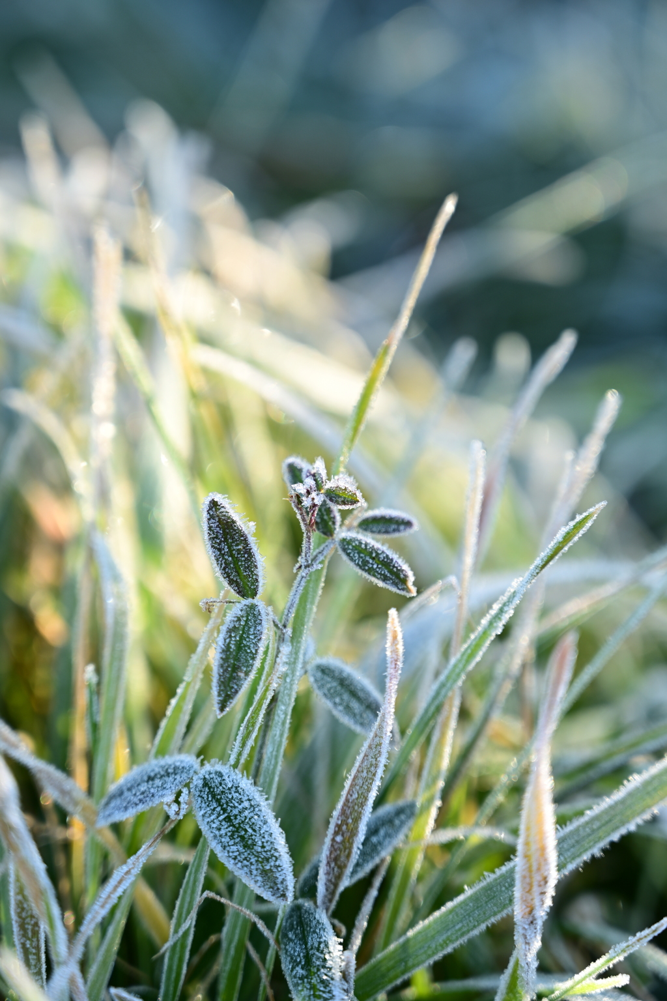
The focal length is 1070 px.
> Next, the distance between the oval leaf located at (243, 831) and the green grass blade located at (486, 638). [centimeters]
4.3cm
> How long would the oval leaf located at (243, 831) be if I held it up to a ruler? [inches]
0.8in
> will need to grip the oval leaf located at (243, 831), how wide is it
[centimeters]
0.9cm
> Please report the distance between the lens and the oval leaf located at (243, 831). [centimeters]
13.4cm
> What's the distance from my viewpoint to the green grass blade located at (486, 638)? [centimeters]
15.1cm
